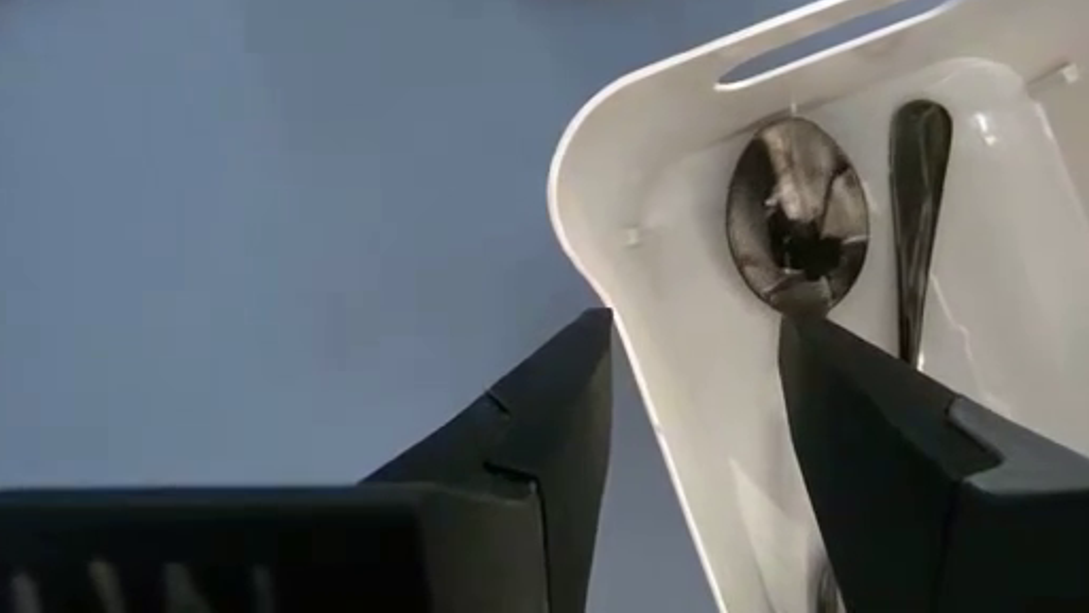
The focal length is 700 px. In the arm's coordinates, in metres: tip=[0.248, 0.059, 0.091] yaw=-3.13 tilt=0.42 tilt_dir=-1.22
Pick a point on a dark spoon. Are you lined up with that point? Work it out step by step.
Dark spoon: at (799, 232)
Spot straight below the gripper: (734, 309)
Gap right in the picture ≈ 0.018 m
Gap up in the picture ≈ 0.022 m
Picture right, in the arm's axes = (cos(yaw), sin(yaw)) = (cos(-3.13), sin(-3.13)) = (-1.000, -0.012)
Picture up, in the arm's axes = (-sin(yaw), cos(yaw)) = (0.012, -1.000)
Move = gap right × picture right + gap up × picture up = 0.018 × (-1.000, -0.012) + 0.022 × (0.012, -1.000) = (-0.018, -0.022) m
New position = tip + move = (0.248, 0.059) + (-0.018, -0.022) = (0.230, 0.037) m
Length of the move = √((-0.018)² + (-0.022)²) = 0.028 m
Lined up (within 0.02 m)? 0.028 ≥ 0.02, so no
